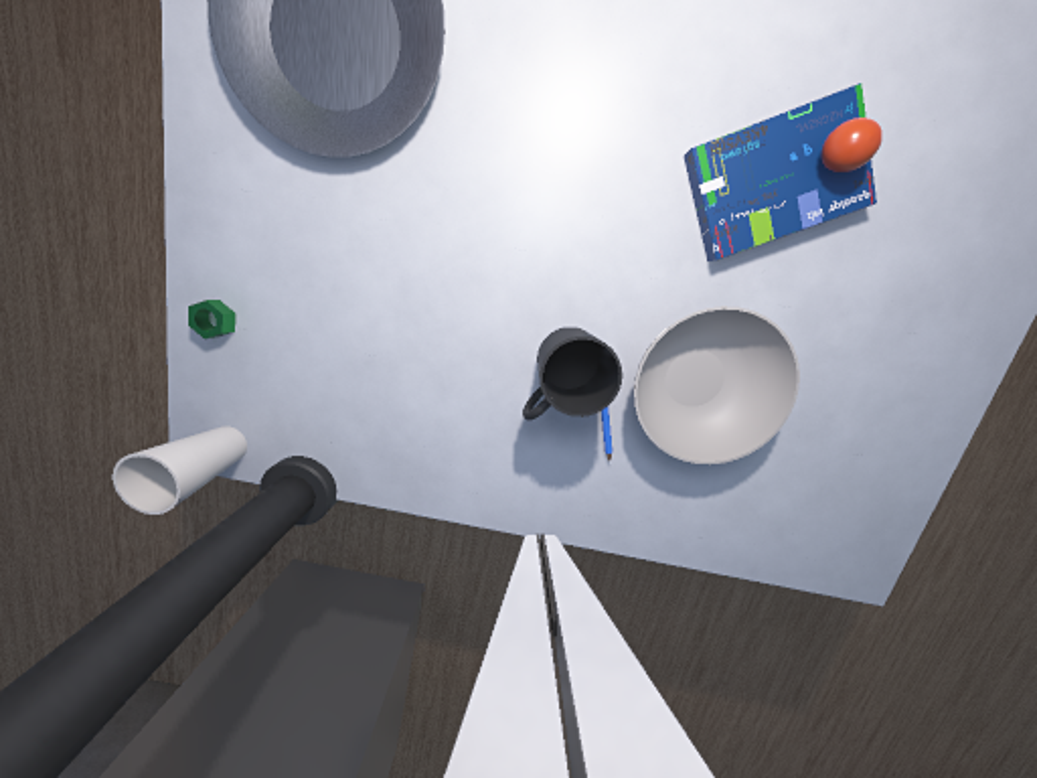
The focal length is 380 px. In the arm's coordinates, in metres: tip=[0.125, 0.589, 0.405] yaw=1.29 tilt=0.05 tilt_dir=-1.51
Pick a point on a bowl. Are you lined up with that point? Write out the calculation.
Bowl: pixel (715, 385)
Where the gripper would land: (531, 369)
Gap right in the image ≈ 0.218 m
Gap up in the image ≈ -0.019 m
Image right, in the arm's axes = (cos(yaw), sin(yaw)) = (cos(1.29), sin(1.29)) = (0.277, 0.961)
Image up, in the arm's axes = (-sin(yaw), cos(yaw)) = (-0.961, 0.277)
Move = gap right · image right + gap up · image up = 0.218 · (0.277, 0.961) + (-0.019) · (-0.961, 0.277) = (0.079, 0.204) m
Goal = tip + move = (0.125, 0.589) + (0.079, 0.204) = (0.204, 0.793) m
Length of the move = √(0.079² + 0.204²) = 0.219 m
Lined up (within 0.02 m)? 0.219 ≥ 0.02, so no
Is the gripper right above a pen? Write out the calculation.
Pen: pixel (606, 432)
Where the gripper would land: (531, 369)
Gap right in the image ≈ 0.092 m
Gap up in the image ≈ -0.076 m
Image right, in the arm's axes = (cos(yaw), sin(yaw)) = (cos(1.29), sin(1.29)) = (0.277, 0.961)
Image up, in the arm's axes = (-sin(yaw), cos(yaw)) = (-0.961, 0.277)
Move = gap right · image right + gap up · image up = 0.092 · (0.277, 0.961) + (-0.076) · (-0.961, 0.277) = (0.099, 0.067) m
Goal = tip + move = (0.125, 0.589) + (0.099, 0.067) = (0.224, 0.656) m
Length of the move = √(0.099² + 0.067²) = 0.120 m
Lined up (within 0.02 m)? 0.120 ≥ 0.02, so no
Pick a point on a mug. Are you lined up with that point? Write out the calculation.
Mug: pixel (574, 375)
Where the gripper would land: (531, 369)
Gap right in the image ≈ 0.051 m
Gap up in the image ≈ -0.007 m
Image right, in the arm's axes = (cos(yaw), sin(yaw)) = (cos(1.29), sin(1.29)) = (0.277, 0.961)
Image up, in the arm's axes = (-sin(yaw), cos(yaw)) = (-0.961, 0.277)
Move = gap right · image right + gap up · image up = 0.051 · (0.277, 0.961) + (-0.007) · (-0.961, 0.277) = (0.021, 0.047) m
Goal = tip + move = (0.125, 0.589) + (0.021, 0.047) = (0.146, 0.636) m
Length of the move = √(0.021² + 0.047²) = 0.051 m
Lined up (within 0.02 m)? 0.051 ≥ 0.02, so no
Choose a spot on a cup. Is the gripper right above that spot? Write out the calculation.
Cup: pixel (185, 464)
Where the gripper would land: (531, 369)
Gap right in the image ≈ -0.356 m
Gap up in the image ≈ -0.082 m
Image right, in the arm's axes = (cos(yaw), sin(yaw)) = (cos(1.29), sin(1.29)) = (0.277, 0.961)
Image up, in the arm's axes = (-sin(yaw), cos(yaw)) = (-0.961, 0.277)
Move = gap right · image right + gap up · image up = -0.356 · (0.277, 0.961) + (-0.082) · (-0.961, 0.277) = (-0.020, -0.365) m
Goal = tip + move = (0.125, 0.589) + (-0.020, -0.365) = (0.105, 0.224) m
Length of the move = √((-0.020)² + (-0.365)²) = 0.366 m
Lined up (within 0.02 m)? 0.366 ≥ 0.02, so no
